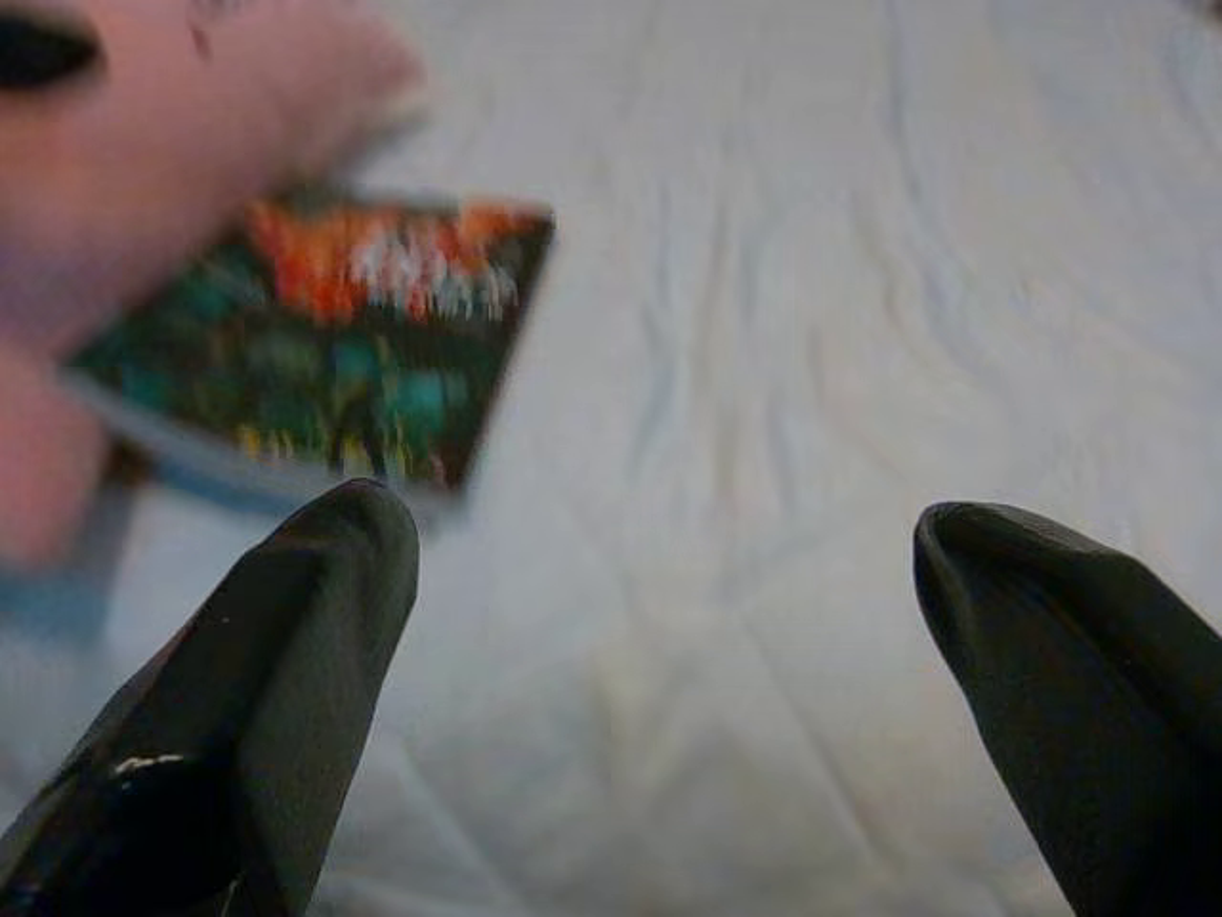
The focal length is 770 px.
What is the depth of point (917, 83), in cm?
52.9
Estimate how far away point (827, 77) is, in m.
0.53
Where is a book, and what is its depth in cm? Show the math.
Location: (325, 352)
Edges: (104, 331), (507, 371)
Size in the image = sqrt((507 - 104)^2 + (371 - 331)^2) = 405 px
Real size ≈ 14.5 cm
Distance = focal length * real size / size in the image = 770 * 14.5 / 405 = 27.6 cm
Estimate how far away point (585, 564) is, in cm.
25.9
